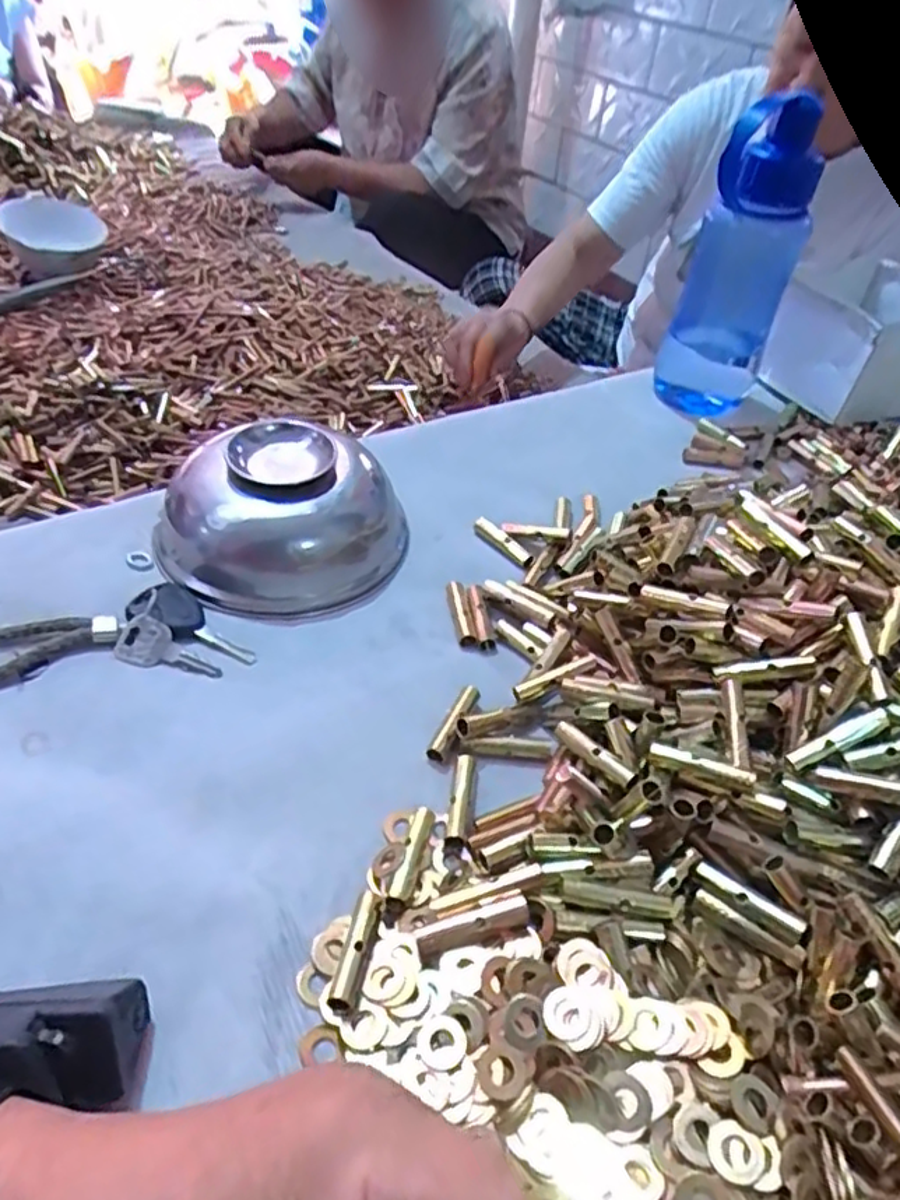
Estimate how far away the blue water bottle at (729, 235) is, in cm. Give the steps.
Endpoints: (801, 91), (694, 418)
Physical size ≈ 25.4 cm
Size in the image = √((801 - 694)² + (418 - 91)²) = 344 px
Focal length ≈ 780 px
Depth = focal length · physical size / size in the image = 780 · 25.4 / 344 = 57.6 cm
